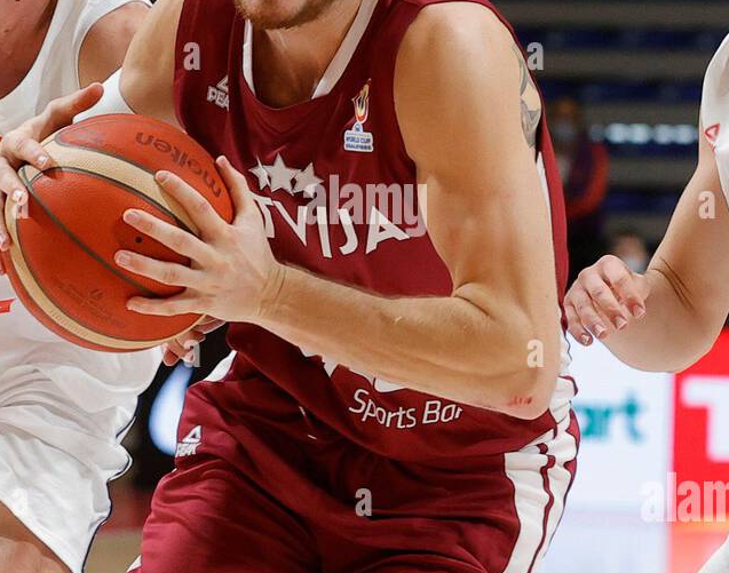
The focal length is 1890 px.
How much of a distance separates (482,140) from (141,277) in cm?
55

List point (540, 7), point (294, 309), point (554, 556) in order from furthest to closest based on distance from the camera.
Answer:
1. point (540, 7)
2. point (554, 556)
3. point (294, 309)

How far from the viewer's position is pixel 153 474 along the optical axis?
9671 mm

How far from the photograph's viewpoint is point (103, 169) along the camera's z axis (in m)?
2.86

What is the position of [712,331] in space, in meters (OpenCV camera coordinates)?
(0.67, 0.09, 3.65)

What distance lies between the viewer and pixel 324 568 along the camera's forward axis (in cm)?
313

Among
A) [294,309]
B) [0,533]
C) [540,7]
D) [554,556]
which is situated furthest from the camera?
[540,7]

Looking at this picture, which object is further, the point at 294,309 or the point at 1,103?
the point at 1,103

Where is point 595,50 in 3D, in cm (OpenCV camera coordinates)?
(167, -171, 1367)

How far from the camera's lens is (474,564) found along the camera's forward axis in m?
3.06

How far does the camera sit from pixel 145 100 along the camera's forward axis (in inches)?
128

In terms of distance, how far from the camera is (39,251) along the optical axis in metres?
2.88

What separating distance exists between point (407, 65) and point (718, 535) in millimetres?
6593

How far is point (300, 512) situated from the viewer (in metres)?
3.11

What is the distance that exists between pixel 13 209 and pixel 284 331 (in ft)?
1.55

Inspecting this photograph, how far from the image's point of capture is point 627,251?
9670mm

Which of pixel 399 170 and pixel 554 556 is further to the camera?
pixel 554 556

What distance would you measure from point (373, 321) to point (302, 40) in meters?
0.56

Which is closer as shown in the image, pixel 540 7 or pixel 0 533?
pixel 0 533

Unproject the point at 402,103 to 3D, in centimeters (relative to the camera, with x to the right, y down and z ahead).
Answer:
(6, -29, 295)

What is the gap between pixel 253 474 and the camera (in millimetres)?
3159

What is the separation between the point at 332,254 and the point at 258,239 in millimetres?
293

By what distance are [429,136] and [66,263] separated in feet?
1.92
